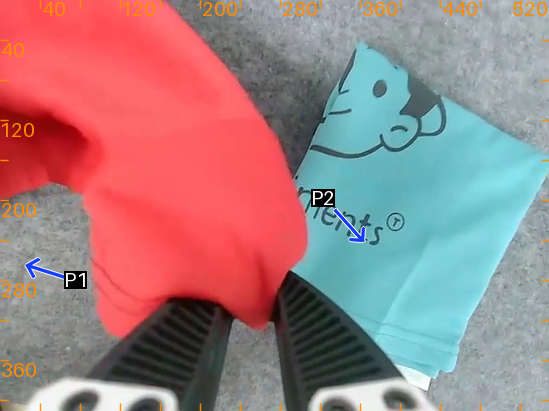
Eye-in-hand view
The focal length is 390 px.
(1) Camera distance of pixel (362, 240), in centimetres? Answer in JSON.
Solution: {"estimate_cm": 24.0}
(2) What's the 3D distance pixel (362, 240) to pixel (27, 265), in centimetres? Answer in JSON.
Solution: {"estimate_cm": 20.4}
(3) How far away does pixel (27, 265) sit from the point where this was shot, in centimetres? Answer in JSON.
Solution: {"estimate_cm": 23.5}
